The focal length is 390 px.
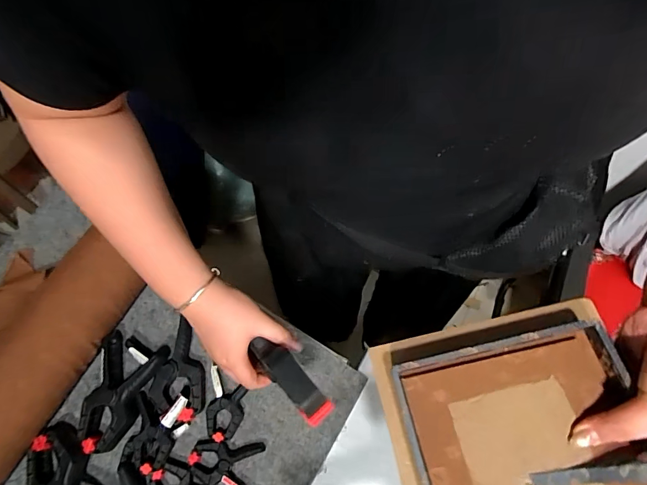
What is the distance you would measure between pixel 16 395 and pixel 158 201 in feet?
1.270

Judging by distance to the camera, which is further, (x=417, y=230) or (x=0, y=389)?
(x=0, y=389)

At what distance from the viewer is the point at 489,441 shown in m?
0.320

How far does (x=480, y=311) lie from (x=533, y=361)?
1.196 m

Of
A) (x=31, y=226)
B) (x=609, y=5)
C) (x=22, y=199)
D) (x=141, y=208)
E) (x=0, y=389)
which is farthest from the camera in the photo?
(x=22, y=199)

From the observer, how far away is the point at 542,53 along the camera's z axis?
17.0cm

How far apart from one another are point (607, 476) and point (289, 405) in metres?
0.428

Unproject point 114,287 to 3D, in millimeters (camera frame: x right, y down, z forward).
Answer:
(-329, 70, 593)

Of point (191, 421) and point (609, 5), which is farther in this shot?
point (191, 421)

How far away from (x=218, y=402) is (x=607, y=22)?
629 mm

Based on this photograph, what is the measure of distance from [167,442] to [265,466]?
0.150 meters

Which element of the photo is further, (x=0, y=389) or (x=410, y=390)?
(x=0, y=389)

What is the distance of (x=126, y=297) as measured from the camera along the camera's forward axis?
634 mm

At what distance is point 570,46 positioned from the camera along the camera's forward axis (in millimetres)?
166

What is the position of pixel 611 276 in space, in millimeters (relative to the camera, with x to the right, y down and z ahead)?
(735, 86, 1023)

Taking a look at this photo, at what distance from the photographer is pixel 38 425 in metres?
0.561

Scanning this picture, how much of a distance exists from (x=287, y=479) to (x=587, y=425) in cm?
43.1

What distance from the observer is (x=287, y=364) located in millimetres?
410

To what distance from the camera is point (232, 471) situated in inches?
22.53

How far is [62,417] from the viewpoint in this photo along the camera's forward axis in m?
0.599

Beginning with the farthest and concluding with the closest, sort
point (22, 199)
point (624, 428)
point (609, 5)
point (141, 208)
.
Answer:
point (22, 199)
point (141, 208)
point (624, 428)
point (609, 5)

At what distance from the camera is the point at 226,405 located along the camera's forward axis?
1.964ft

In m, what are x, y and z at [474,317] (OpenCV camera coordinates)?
(0.549, 0.273, 1.443)
